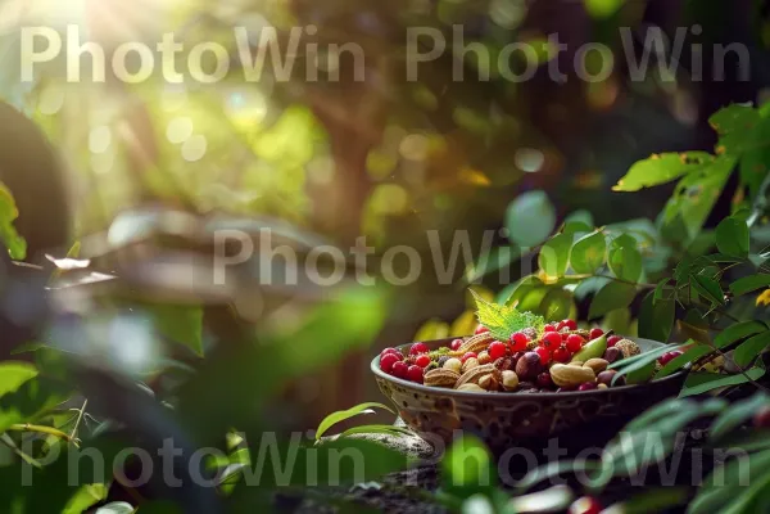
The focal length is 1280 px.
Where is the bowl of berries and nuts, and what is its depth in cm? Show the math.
Position in the image: (524, 381)
Edges: (377, 383), (683, 375)
Apparent size = √((683 − 377)² + (383 − 375)²) = 306 px
Physical size ≈ 18.3 cm
Distance from the camera = focal length × physical size ÷ apparent size = 1280 × 18.3 ÷ 306 = 76.5 cm
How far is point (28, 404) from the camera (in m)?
0.59
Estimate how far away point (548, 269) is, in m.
0.95
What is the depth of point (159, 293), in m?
0.57
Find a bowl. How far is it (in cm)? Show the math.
Position in the image: (522, 410)
Edges: (397, 407), (679, 389)
Apparent size = √((679 − 397)² + (407 − 389)²) = 283 px
Physical size ≈ 16.2 cm
Distance from the camera = focal length × physical size ÷ apparent size = 1280 × 16.2 ÷ 283 = 73.3 cm
